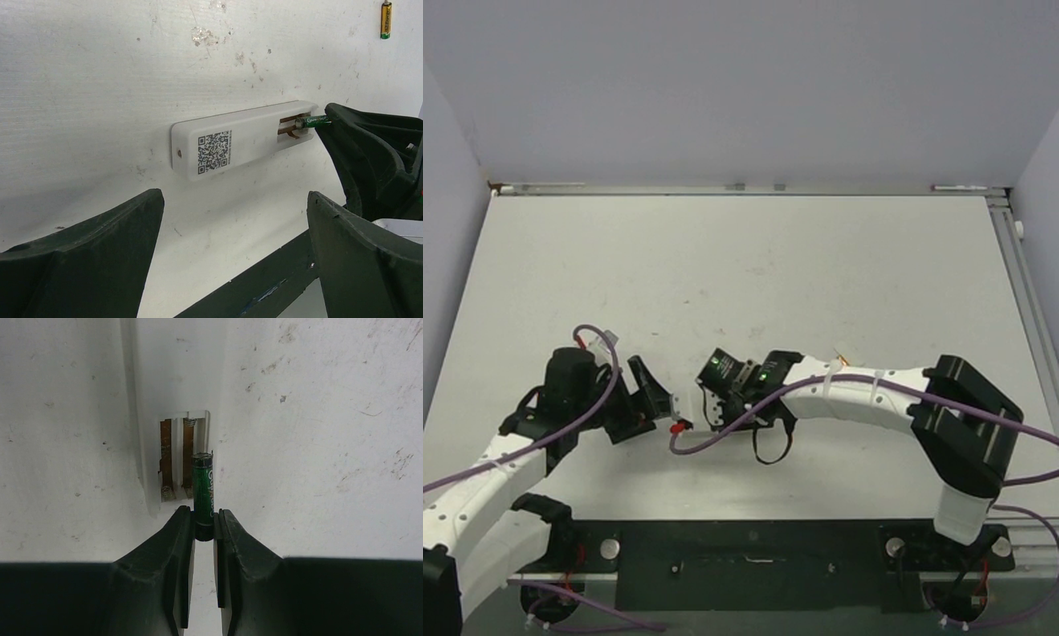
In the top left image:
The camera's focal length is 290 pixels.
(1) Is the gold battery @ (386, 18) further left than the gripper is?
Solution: nope
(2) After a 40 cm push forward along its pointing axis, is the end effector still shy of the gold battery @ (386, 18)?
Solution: nope
